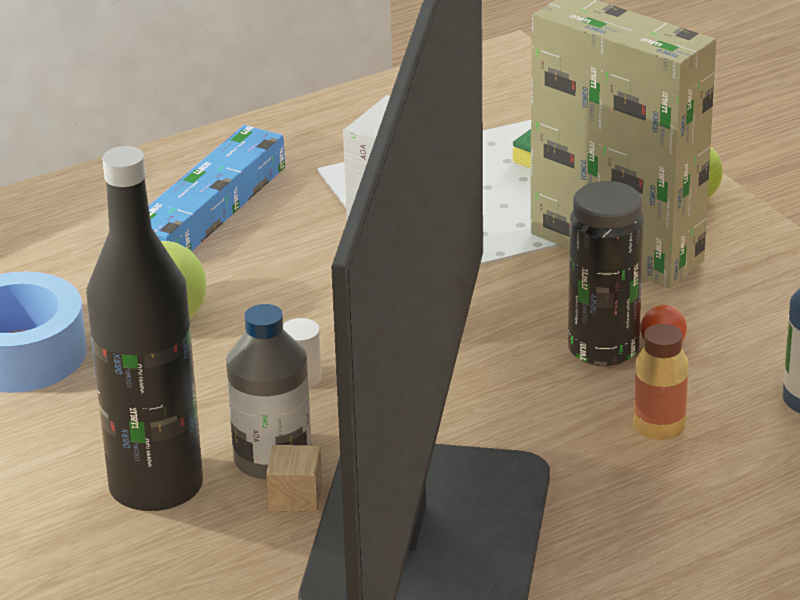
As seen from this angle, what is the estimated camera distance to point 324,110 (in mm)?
2436

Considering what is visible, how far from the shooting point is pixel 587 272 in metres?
2.000

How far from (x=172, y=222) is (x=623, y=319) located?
17.19 inches

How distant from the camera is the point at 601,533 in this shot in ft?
6.129

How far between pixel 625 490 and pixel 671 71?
0.366 meters

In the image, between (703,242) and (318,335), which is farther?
(703,242)

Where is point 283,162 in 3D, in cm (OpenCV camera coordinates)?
(-11.3, -13.3, 233.6)

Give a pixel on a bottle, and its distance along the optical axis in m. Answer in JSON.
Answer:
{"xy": [142, 351], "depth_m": 1.820}

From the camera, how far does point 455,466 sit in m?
1.927

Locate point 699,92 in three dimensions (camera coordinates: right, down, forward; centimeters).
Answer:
(25.6, -17.7, 206.4)

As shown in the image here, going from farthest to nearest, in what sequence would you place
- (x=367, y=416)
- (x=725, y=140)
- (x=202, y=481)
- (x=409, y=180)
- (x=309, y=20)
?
1. (x=725, y=140)
2. (x=309, y=20)
3. (x=202, y=481)
4. (x=409, y=180)
5. (x=367, y=416)

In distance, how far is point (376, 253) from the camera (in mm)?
1494

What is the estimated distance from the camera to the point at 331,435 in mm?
1981

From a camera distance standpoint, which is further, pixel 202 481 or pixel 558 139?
pixel 558 139

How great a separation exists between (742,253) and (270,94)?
79.9 cm

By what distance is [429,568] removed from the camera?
182.3 cm

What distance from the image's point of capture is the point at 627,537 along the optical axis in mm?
1863

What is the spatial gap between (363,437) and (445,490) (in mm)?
415
